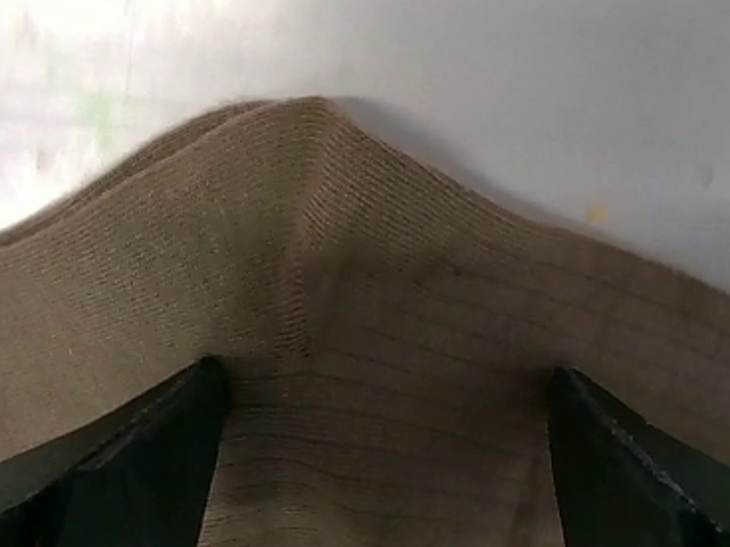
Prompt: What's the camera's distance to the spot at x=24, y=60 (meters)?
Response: 0.136 meters

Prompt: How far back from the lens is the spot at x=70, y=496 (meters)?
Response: 0.087 meters

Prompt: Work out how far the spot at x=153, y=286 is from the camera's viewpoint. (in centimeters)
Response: 14.8 centimeters

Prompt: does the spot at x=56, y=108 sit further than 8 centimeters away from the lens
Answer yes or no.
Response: yes

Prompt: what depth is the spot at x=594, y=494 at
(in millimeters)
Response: 110 millimeters

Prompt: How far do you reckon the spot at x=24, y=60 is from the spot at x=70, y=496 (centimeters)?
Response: 8.2 centimeters

